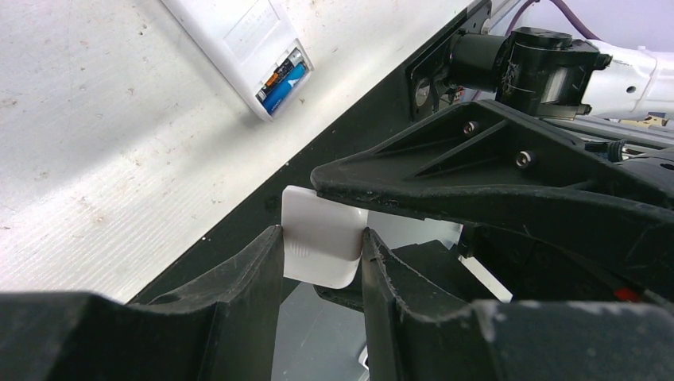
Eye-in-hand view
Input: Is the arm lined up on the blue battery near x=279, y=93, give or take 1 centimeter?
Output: No
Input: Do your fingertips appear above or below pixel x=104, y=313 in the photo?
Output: Above
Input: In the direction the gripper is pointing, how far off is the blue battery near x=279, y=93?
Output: 11.9 centimeters
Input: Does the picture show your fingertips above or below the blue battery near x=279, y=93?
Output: Below
